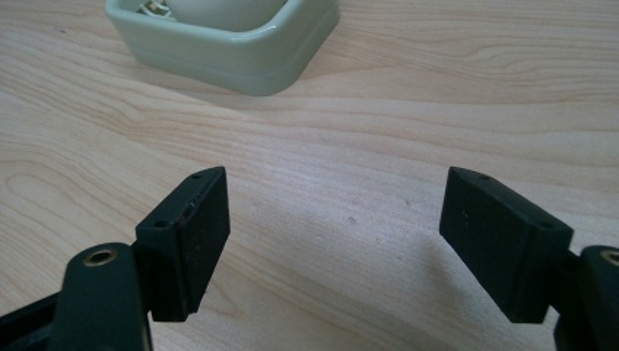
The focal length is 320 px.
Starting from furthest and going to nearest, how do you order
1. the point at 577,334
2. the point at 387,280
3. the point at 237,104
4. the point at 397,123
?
the point at 237,104 > the point at 397,123 > the point at 387,280 > the point at 577,334

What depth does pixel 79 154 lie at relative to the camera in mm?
168

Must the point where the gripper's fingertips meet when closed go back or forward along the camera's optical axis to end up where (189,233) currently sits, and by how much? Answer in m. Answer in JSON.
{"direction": "back", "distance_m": 0.043}

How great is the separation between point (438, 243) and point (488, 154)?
4.5cm

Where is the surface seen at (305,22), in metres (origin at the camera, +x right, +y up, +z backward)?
(-0.002, 0.077, -0.159)

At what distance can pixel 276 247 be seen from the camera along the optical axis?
0.124 meters

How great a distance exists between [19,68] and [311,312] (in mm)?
266

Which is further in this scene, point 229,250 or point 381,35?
point 381,35

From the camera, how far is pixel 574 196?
0.115 meters

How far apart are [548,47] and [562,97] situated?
0.033 metres

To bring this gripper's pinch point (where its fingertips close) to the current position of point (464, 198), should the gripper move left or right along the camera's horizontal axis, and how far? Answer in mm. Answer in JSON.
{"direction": "right", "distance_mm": 33}

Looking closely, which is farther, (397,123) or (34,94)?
(34,94)

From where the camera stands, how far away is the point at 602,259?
60 millimetres

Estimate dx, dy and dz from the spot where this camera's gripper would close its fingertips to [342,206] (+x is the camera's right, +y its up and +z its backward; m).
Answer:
(0.005, -0.006, -0.016)

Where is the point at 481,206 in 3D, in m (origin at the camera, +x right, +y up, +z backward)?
(0.043, -0.008, -0.079)

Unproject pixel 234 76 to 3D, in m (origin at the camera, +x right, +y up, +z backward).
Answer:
(-0.038, 0.050, -0.163)

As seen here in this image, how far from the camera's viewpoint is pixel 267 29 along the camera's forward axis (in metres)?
0.143

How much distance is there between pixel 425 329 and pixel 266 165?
0.089 metres

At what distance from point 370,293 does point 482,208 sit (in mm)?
50

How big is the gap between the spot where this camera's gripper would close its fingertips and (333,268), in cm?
2.8

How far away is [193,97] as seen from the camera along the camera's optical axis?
17.6cm

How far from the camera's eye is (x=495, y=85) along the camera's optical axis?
147 millimetres

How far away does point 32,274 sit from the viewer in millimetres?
136

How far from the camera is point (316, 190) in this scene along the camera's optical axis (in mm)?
134

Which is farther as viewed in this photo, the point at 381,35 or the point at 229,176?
the point at 381,35

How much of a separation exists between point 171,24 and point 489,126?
0.519ft

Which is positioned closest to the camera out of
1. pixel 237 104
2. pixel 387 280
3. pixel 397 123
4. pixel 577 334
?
pixel 577 334
